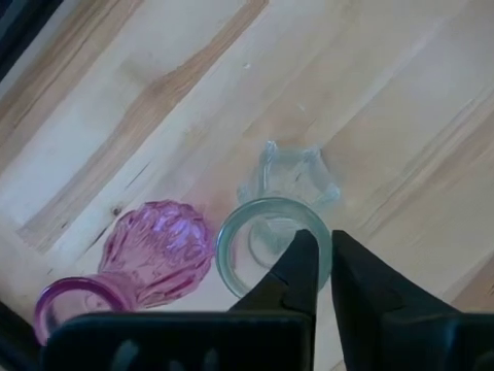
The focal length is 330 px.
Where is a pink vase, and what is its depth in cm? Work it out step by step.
Location: (157, 254)
Endpoints: (35, 314), (208, 228)
Size in pixels = sqrt((208 - 35)^2 + (314 - 228)^2) = 193 px
True size ≈ 9.4 cm
Depth = focal length * true size / size in pixels = 330 * 9.4 / 193 = 16.1 cm
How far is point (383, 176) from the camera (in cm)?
22.3
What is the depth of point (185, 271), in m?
0.184
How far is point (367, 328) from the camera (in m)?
0.066
